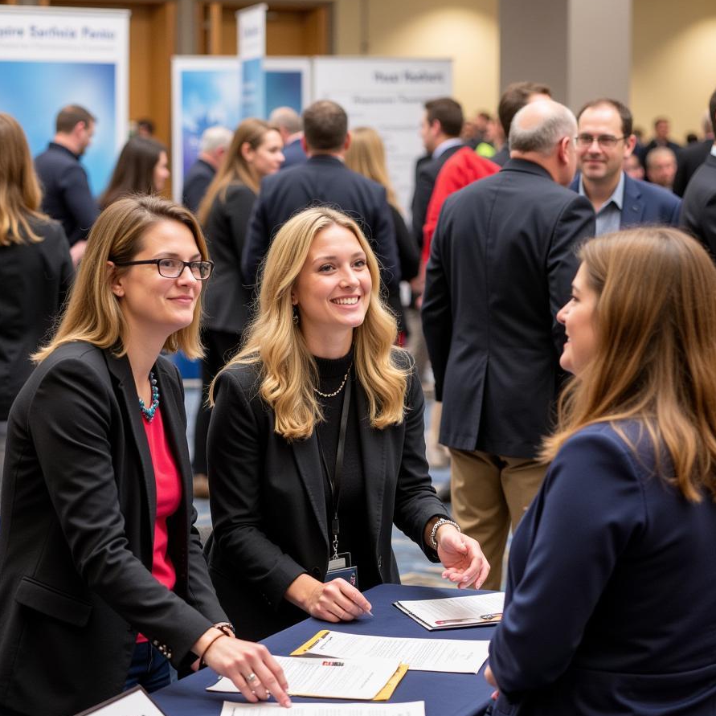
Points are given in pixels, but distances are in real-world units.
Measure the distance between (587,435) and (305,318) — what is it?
1.16 metres

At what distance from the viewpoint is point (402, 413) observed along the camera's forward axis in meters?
2.54

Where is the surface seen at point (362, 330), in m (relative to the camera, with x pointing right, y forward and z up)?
(0.01, 2.59, 0.06)

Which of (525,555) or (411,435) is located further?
(411,435)

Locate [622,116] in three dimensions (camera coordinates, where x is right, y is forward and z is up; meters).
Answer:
(0.91, 4.10, 0.84)

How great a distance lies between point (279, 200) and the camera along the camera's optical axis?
4.91 meters

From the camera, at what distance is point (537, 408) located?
3388mm

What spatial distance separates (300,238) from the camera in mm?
2587

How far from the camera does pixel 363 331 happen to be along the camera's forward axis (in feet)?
8.50

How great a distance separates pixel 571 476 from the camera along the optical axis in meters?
1.49

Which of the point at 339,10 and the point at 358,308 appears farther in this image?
the point at 339,10

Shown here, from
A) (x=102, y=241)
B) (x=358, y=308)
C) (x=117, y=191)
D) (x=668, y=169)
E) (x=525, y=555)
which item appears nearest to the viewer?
(x=525, y=555)

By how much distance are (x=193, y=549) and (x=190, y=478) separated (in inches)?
5.3

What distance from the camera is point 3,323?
3.73m

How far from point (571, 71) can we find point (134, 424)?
4.54 metres

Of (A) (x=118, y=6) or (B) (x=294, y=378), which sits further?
(A) (x=118, y=6)

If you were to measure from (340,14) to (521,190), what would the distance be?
35.1ft

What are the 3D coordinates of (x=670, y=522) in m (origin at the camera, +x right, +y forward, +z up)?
(0.40, 1.51, -0.21)

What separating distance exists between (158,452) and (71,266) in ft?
6.08

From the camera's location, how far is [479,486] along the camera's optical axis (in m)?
3.60

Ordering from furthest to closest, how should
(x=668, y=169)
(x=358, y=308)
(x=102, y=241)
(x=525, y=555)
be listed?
(x=668, y=169) > (x=358, y=308) > (x=102, y=241) > (x=525, y=555)

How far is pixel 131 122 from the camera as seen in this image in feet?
43.7

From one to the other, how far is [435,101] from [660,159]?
3.97 m
